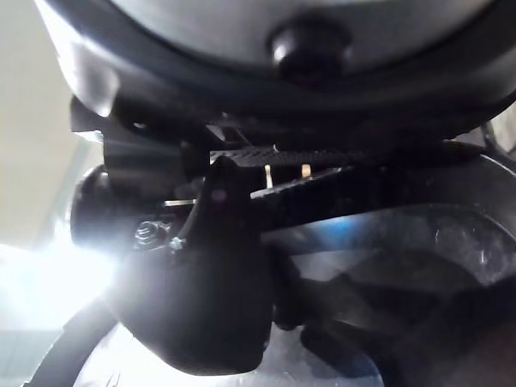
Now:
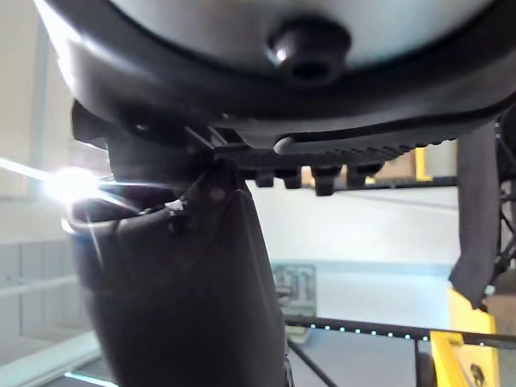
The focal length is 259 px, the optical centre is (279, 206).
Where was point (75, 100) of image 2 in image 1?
on the gripper
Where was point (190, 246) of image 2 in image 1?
moved
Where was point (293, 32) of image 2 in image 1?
on the gripper
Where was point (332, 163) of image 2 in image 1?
on the gripper
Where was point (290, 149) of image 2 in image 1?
on the gripper
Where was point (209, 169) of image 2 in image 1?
on the gripper
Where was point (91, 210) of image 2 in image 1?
moved
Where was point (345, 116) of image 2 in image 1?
on the gripper
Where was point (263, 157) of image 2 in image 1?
on the gripper
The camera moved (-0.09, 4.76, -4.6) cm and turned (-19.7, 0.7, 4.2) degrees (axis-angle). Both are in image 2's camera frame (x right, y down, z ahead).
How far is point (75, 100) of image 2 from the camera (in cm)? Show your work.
Same point in image 1: it moves with the camera, so can't triangulate
Estimated depth: about 6.8 cm
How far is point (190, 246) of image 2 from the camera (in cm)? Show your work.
Same point in image 1: it moved, so can't triangulate
Estimated depth: about 6.3 cm
